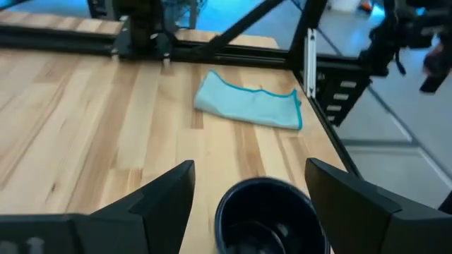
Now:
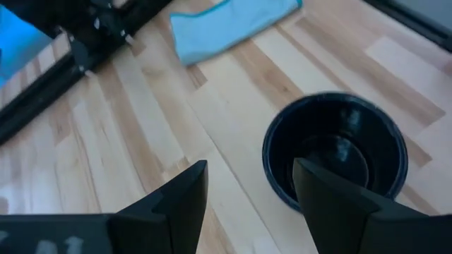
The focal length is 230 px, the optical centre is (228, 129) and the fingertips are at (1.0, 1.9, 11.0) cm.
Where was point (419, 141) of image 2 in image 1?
out of view
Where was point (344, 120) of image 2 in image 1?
[290, 217]
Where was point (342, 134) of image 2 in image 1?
[279, 232]
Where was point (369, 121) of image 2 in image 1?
[308, 226]
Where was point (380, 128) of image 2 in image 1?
[316, 235]
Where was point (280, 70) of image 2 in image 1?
[260, 158]
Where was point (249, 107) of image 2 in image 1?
[221, 168]
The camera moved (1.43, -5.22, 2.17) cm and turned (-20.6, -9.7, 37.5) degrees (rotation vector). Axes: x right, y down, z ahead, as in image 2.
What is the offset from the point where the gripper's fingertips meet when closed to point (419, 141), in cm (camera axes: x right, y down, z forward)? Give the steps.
Match in image 1: out of view, so can't triangulate
Depth by eye ~ 23.6 cm
Right of the camera ~ 20.0 cm
Down from the camera ~ 1.3 cm
Offset = (right, down, depth) - fingertips = (20.0, 1.3, 23.6) - (1.0, 1.9, 11.0) = (19.0, -0.6, 12.6) cm
Between the fingers? no
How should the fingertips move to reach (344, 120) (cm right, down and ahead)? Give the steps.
Match in image 1: (290, 217)
Lens distortion: small
Corrected for the turn = (290, 217) rotated by (20.6, 9.7, -37.5) degrees = (346, 69)
Parallax in y = 69 - 120 = -51 px
Pixels from centre = 69 - 129 = -60 px
Depth = (focal length * move down - pixels from centre * move ahead) / parallax = (230 * (-5.22) - (-60) * 2.17) / (-51) = (-1200.6 - (-130.2)) / (-51) = -1070.4 / (-51) = 21.0 cm
Right of the camera = (x - centre x) * depth / focal length = (344 - 228) * 21.0 / 230 = 10.6 cm
Down from the camera = (y - centre y) * depth / focal length = (120 - 129) * 21.0 / 230 = -0.8 cm
Offset = (right, down, depth) - fingertips = (10.6, -0.8, 21.0) - (1.0, 1.9, 11.0) = (9.6, -2.7, 10.0) cm
Between the fingers? no
